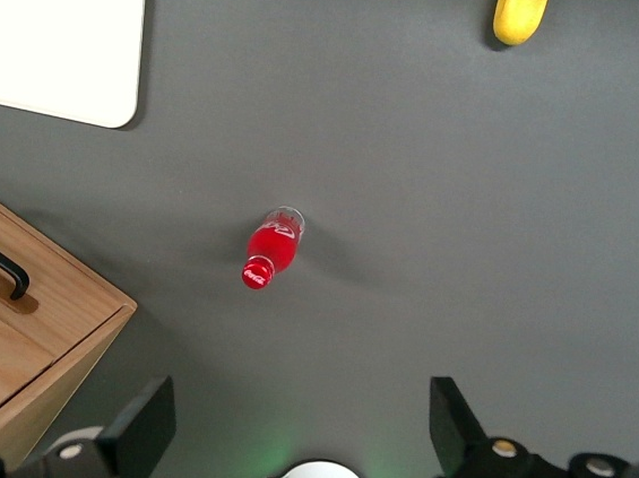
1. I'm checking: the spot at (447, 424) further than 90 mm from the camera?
Yep
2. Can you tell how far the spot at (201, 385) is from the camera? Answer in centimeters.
67.3 cm
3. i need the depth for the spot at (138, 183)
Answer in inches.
23.0 in
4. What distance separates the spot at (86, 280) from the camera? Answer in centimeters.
60.1 cm
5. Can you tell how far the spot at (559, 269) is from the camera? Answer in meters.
0.586 m
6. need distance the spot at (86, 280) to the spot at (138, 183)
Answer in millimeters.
155 mm
